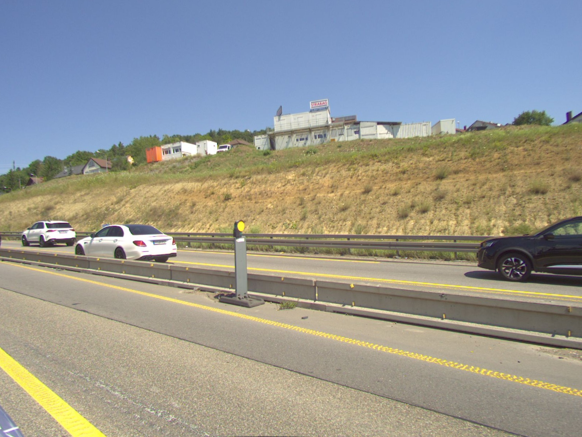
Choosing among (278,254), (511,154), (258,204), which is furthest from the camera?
(258,204)

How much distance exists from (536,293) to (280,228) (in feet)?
52.7

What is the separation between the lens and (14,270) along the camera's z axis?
466 inches

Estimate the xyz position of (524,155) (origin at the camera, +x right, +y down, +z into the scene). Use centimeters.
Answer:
(1235, -327, 2005)

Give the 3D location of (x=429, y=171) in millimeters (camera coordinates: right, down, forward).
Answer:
(8221, -2738, 22235)

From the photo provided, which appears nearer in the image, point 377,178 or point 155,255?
point 155,255

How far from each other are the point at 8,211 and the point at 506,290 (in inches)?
2972

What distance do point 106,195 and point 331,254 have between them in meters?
38.5

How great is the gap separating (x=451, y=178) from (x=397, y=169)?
3.84 metres

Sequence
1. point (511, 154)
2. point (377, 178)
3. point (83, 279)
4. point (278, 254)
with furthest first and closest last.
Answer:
point (377, 178) → point (511, 154) → point (278, 254) → point (83, 279)

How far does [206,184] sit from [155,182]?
12.0m

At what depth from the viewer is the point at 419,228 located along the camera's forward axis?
707 inches

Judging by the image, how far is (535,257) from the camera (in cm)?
875

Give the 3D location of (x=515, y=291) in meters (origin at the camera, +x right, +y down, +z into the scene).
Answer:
(4.63, 1.45, 7.80)

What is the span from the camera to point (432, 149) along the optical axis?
24.4 meters

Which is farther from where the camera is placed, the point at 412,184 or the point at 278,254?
the point at 412,184

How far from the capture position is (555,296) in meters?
7.13

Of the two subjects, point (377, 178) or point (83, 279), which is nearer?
point (83, 279)

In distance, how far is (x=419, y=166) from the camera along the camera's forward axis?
23078 mm

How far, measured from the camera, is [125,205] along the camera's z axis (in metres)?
38.9

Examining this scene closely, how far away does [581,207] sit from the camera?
15.4 metres

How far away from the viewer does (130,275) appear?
9.42 m

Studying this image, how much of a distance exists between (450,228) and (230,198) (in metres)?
17.6
